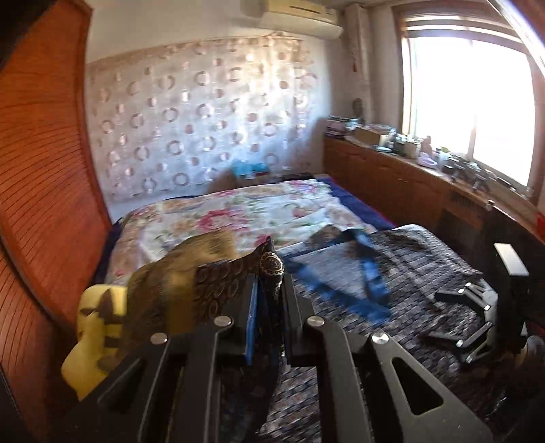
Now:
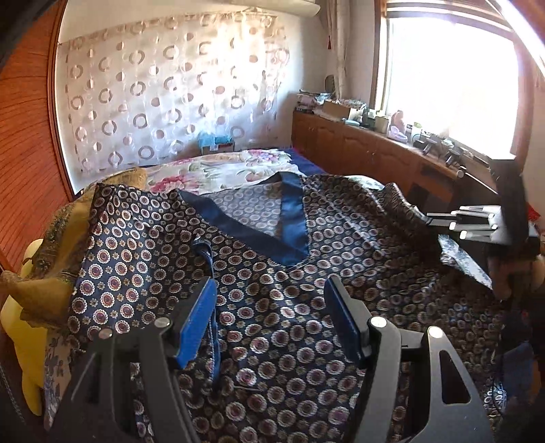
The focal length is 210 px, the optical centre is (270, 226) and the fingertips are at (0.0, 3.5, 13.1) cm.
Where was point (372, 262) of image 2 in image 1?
[433, 313]
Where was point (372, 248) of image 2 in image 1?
[431, 301]
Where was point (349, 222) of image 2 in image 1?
[414, 279]
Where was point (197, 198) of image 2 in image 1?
[292, 264]
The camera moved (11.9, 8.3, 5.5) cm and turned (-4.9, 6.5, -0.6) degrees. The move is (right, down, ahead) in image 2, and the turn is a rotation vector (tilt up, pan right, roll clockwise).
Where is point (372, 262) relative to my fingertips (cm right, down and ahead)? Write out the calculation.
Match in image 1: (433, 313)
Lens distortion: too large to triangulate
Depth ≈ 25.2 cm
Right of the camera ≈ 13.5 cm
Down from the camera ≈ 4.8 cm
From the fingertips = (right, down, depth) - fingertips = (13.5, 4.8, 25.2) - (0.0, 3.5, 13.1) = (13.5, 1.3, 12.1) cm
Is that point where the fingertips would close? no
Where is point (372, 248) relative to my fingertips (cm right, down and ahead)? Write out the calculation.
Match in image 1: (431, 301)
Lens distortion: too large to triangulate
Depth ≈ 27.2 cm
Right of the camera ≈ 14.4 cm
Down from the camera ≈ 3.2 cm
From the fingertips = (right, down, depth) - fingertips = (14.4, 3.2, 27.2) - (0.0, 3.5, 13.1) = (14.4, -0.3, 14.1) cm
Is that point where the fingertips would close? no
